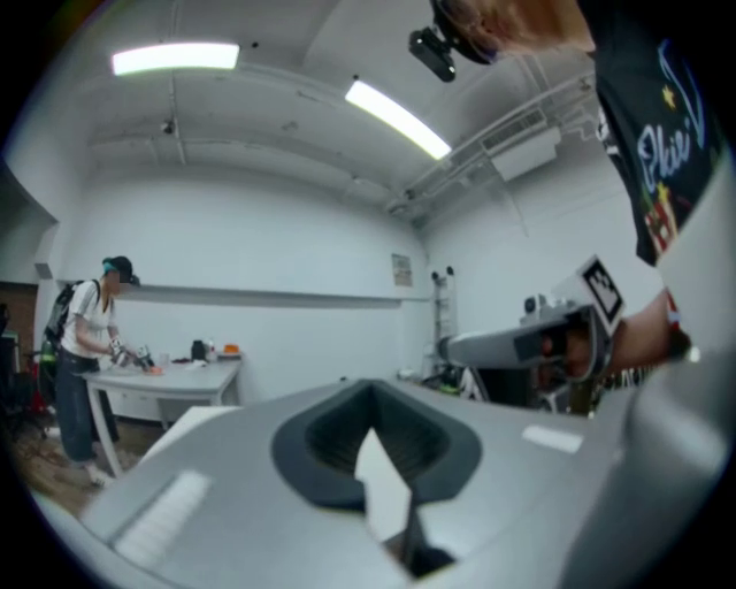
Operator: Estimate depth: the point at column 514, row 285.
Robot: Depth: 1.97 m.
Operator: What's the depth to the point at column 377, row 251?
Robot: That's 2.63 m.
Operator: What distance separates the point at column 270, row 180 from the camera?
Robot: Looks like 1.88 m.
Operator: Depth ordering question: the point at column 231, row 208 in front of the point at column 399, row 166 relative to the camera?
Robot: Yes.
